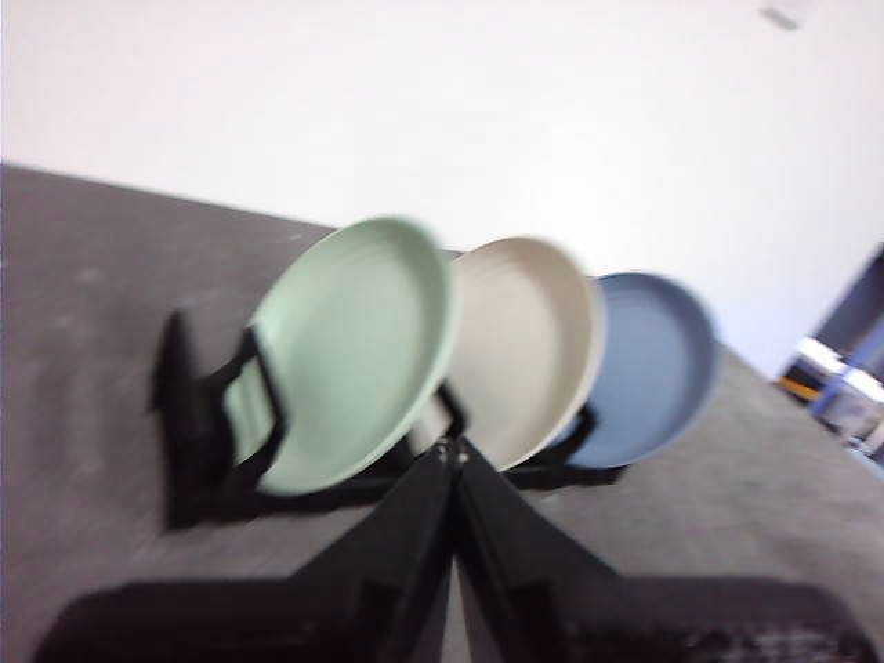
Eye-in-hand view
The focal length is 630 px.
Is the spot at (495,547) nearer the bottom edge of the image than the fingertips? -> yes
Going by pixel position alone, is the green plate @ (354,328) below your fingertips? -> no
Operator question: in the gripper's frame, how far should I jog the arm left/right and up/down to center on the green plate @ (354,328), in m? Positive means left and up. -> 0.071, -0.085
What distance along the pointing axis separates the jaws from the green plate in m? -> 0.315
